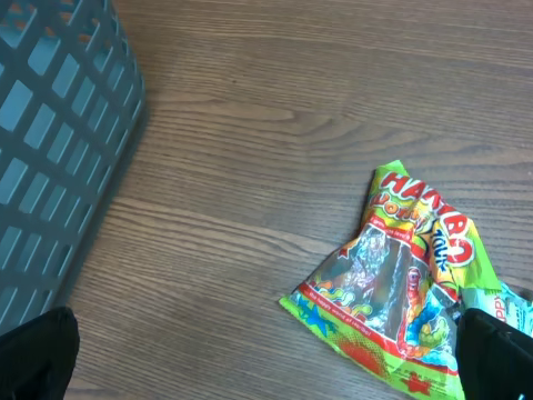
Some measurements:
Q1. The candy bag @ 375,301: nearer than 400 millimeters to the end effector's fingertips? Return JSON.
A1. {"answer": true}

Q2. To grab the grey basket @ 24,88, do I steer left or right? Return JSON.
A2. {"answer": "left"}

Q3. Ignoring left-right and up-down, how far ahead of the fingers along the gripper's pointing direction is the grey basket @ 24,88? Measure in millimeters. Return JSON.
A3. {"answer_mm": 133}

